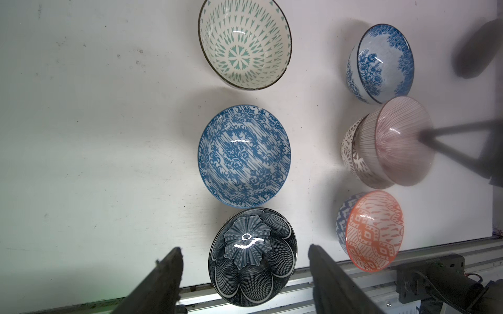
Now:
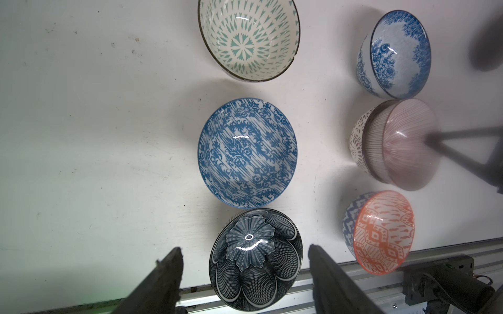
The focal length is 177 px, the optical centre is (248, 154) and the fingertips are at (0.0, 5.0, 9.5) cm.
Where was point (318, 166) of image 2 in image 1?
[312, 168]
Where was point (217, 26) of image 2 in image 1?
[215, 39]
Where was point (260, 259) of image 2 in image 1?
[257, 258]
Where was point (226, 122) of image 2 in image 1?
[224, 127]
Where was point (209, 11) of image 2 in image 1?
[208, 26]
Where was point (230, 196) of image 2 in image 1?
[228, 196]
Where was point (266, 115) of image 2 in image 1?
[261, 121]
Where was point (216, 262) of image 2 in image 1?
[214, 260]
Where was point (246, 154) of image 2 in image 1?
[243, 157]
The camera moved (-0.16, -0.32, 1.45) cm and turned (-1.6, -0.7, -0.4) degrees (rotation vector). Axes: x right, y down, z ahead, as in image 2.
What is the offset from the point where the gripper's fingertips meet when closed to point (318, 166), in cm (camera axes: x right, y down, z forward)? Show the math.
Match in image 1: (312, 168)
Lens distortion: small
Corrected for the turn = (312, 168) rotated by (1.6, 0.7, 0.4) degrees = (314, 164)
Parallax in x = 314 - 318 = -4 px, too small to triangulate
Depth: about 29.0 cm
Right of the camera: about 11.6 cm
Down from the camera: about 1.7 cm
From the fingertips = (right, down, depth) - fingertips = (11.6, 1.7, 29.0) - (0.0, 5.0, 9.5) = (11.6, -3.3, 19.5) cm
Between the fingers? no
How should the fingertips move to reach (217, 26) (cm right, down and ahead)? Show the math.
Match in image 1: (215, 39)
Lens distortion: small
Corrected for the turn = (215, 39) rotated by (1.6, 0.7, 0.4) degrees = (217, 32)
Parallax in y = 32 - 26 = 6 px, too small to triangulate
Depth: about 22.4 cm
Right of the camera: about -3.9 cm
Down from the camera: about -15.3 cm
From the fingertips = (right, down, depth) - fingertips = (-3.9, -15.3, 22.4) - (0.0, 5.0, 9.5) = (-3.9, -20.3, 12.9) cm
Between the fingers? no
